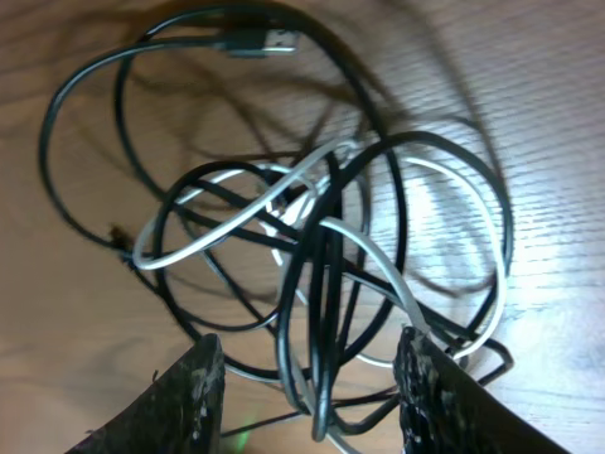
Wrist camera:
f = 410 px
| range the black USB plug at (261, 40) to point (132, 397) | 37.8 cm |
| point (251, 101) distance from point (198, 433) | 15.8 cm |
| distance between point (319, 153) and point (182, 221) | 11.0 cm |
| foreground pick, point (132, 397) vs the black USB plug at (261, 40) | The black USB plug at (261, 40) |
